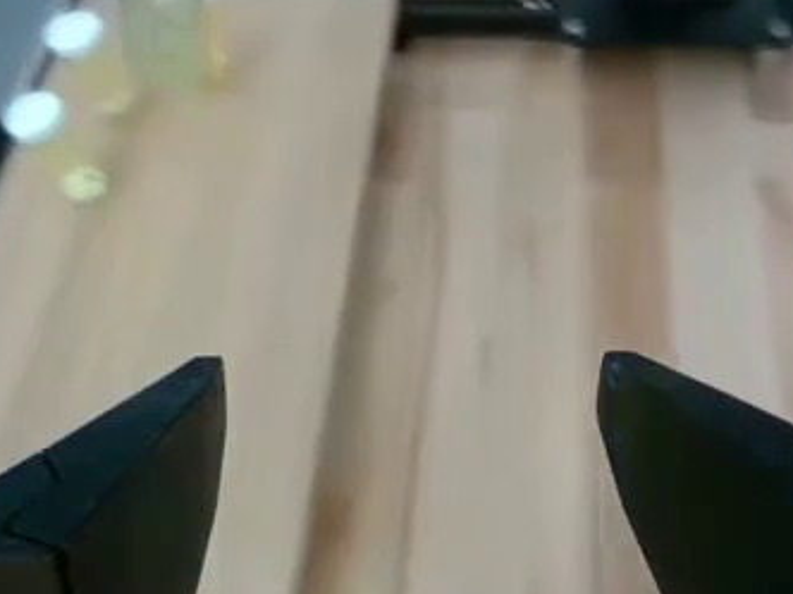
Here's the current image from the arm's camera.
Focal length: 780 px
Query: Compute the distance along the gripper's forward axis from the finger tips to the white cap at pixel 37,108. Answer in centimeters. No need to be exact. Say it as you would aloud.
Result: twenty-five centimetres
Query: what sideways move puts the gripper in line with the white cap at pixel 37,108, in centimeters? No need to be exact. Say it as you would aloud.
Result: fifteen centimetres left
